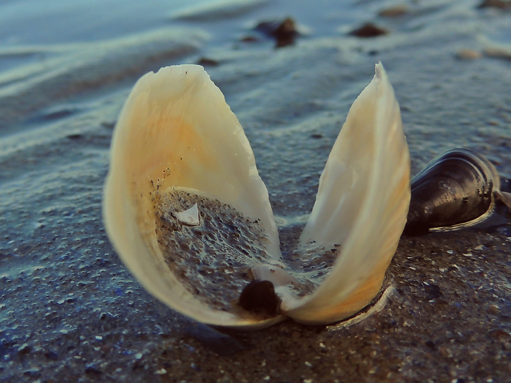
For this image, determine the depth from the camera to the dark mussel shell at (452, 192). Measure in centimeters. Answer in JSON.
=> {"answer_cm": 13.7}
